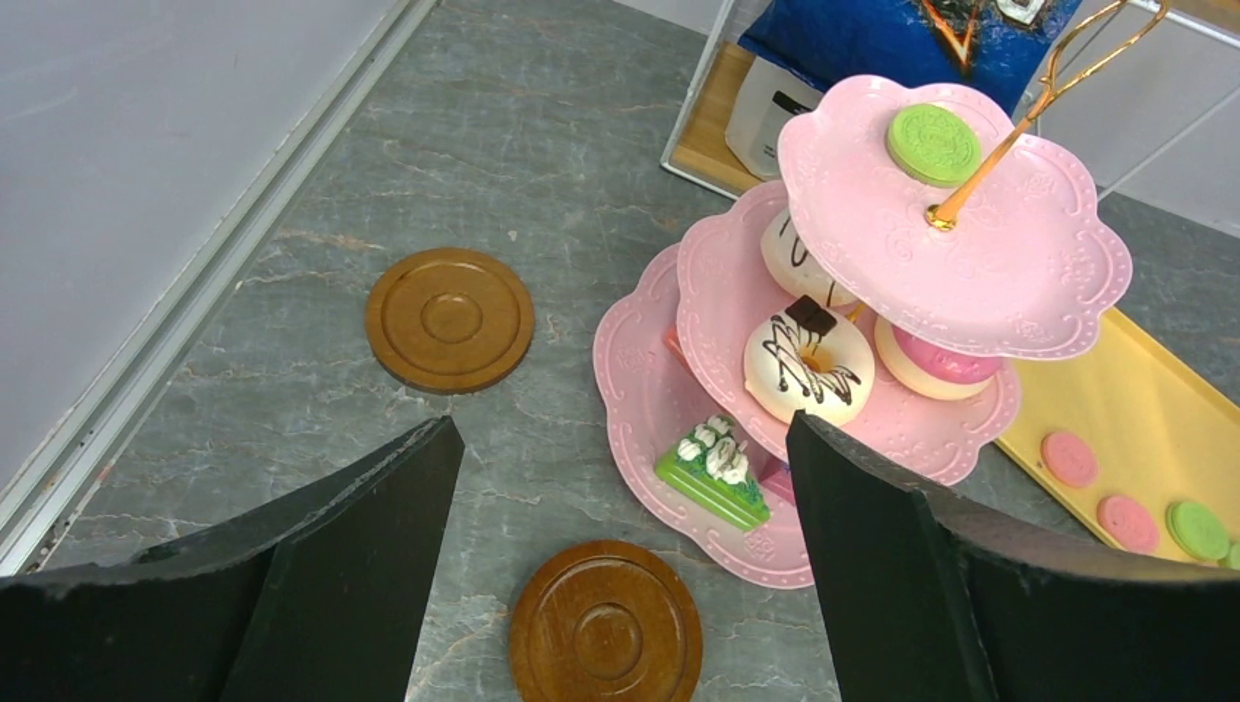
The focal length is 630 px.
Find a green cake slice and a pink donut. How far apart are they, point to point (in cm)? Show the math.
Green cake slice: at (704, 454), depth ≈ 38.2 cm
Pink donut: at (945, 373), depth ≈ 33.3 cm
Offset in the image plane ≈ 13.2 cm
Depth offset = 38.2 − 33.3 = 4.9 cm
Total distance = √(offset in the image plane² + depth offset²) = √(13.2² + 4.9²) = 14.1 cm
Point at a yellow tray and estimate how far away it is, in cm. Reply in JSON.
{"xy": [1122, 395], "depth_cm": 53.6}
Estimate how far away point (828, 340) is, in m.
0.33
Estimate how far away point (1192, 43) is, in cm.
56.0
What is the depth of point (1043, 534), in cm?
8.1
